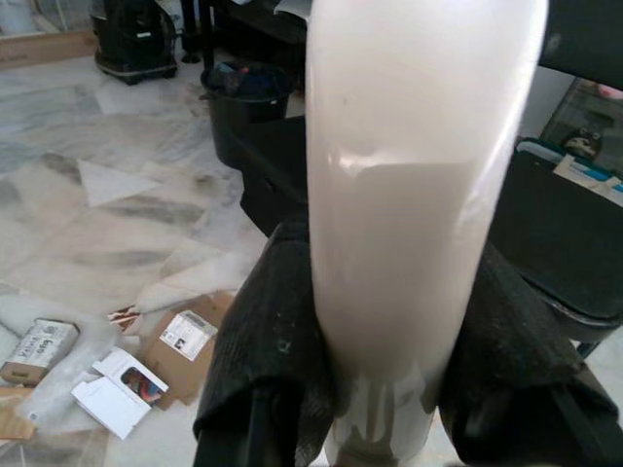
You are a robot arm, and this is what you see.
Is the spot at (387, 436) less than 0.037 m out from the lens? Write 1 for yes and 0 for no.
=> 0
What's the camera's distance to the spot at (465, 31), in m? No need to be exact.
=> 0.06 m
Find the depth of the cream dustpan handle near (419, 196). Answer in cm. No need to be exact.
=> 7 cm
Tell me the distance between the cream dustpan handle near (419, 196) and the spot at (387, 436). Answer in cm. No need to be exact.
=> 4 cm
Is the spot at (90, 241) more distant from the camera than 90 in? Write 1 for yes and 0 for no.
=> 0
